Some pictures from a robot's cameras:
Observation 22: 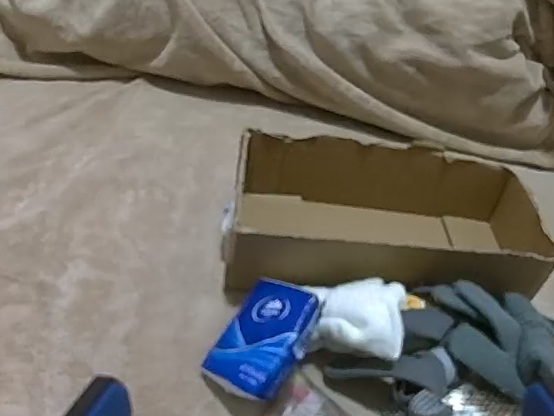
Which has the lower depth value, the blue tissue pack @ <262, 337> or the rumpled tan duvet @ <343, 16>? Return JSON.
{"result": "blue tissue pack"}
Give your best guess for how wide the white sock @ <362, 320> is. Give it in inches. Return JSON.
{"result_in": 2.0}
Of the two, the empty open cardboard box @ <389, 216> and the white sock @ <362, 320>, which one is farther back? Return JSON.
{"result": "empty open cardboard box"}
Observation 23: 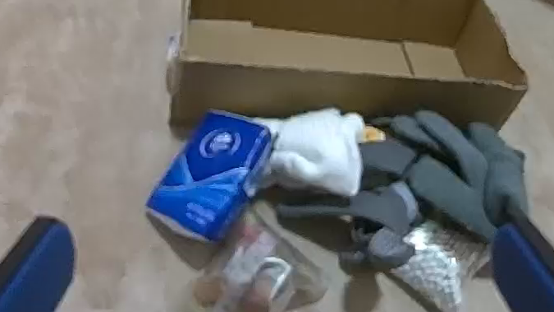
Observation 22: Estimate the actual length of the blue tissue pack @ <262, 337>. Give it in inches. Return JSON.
{"result_in": 3.0}
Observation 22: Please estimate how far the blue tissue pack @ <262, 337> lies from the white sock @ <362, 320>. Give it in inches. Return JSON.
{"result_in": 2.4}
